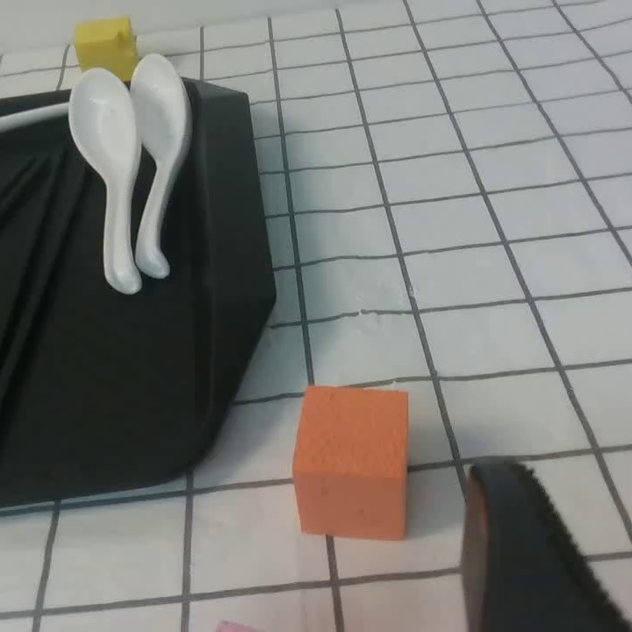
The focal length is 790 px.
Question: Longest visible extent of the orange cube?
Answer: 4.5 centimetres

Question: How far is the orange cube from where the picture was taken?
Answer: 22.7 centimetres

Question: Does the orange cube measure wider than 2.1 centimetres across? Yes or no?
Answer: yes

